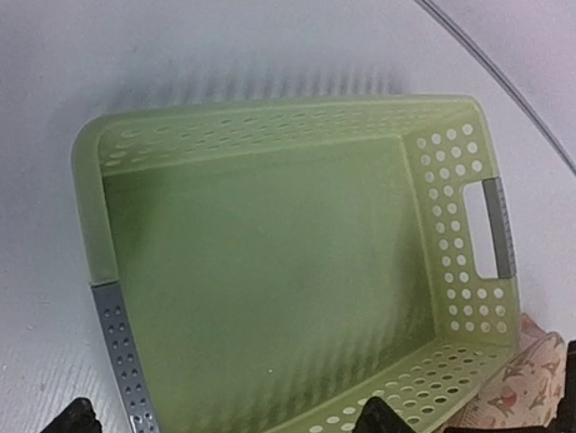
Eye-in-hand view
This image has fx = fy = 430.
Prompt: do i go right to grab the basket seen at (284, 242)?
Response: yes

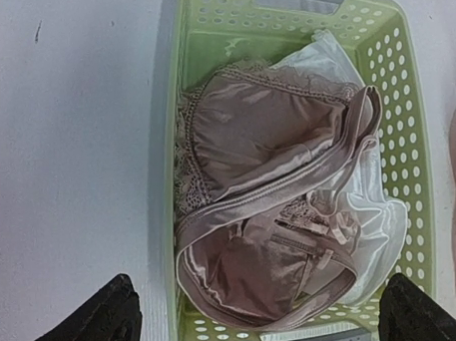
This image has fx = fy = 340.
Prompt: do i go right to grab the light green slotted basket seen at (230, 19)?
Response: no

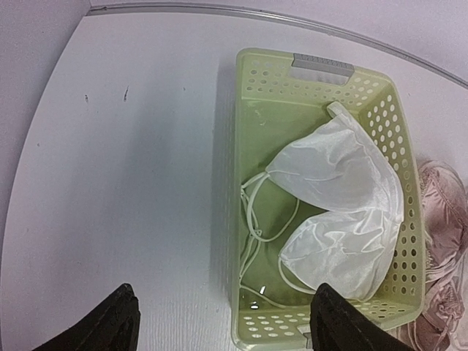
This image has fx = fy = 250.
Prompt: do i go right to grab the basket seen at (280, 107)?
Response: yes

